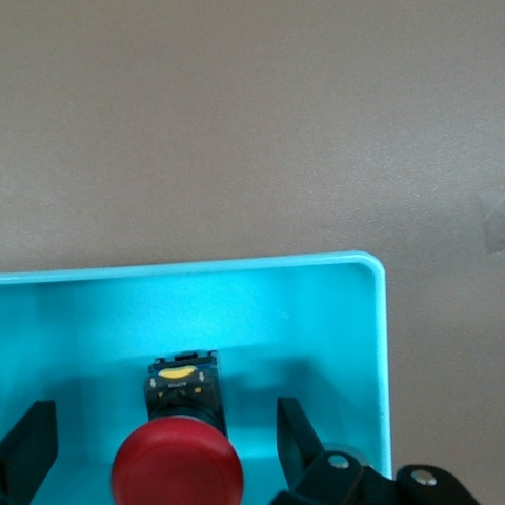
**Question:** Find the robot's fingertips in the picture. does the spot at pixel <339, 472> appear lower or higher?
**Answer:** lower

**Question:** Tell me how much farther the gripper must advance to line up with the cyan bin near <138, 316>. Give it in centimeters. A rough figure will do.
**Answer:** ~3cm

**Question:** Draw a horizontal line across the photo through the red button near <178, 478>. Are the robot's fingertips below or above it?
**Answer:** above

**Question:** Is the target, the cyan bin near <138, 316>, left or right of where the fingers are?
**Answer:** left

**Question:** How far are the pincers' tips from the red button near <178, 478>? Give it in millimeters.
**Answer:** ~51mm

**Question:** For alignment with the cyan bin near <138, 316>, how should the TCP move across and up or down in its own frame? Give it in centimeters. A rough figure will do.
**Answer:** 2cm left, 3cm up

